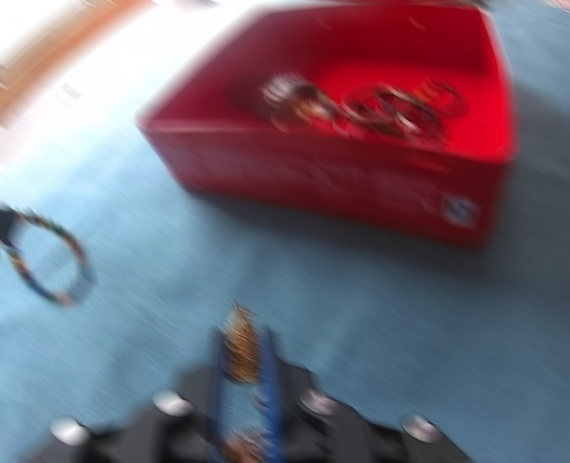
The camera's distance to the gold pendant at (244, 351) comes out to 112 millimetres.
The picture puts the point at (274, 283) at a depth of 198 millimetres.
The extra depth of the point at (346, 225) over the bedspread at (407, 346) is 52 millimetres.
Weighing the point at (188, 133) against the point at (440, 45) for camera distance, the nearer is the point at (188, 133).
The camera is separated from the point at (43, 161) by 432 millimetres.
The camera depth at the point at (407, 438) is 63 millimetres.
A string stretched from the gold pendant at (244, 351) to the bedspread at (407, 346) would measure 90 millimetres.
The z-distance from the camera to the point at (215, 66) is 288 millimetres.
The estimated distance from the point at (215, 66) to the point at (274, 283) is 218 millimetres.
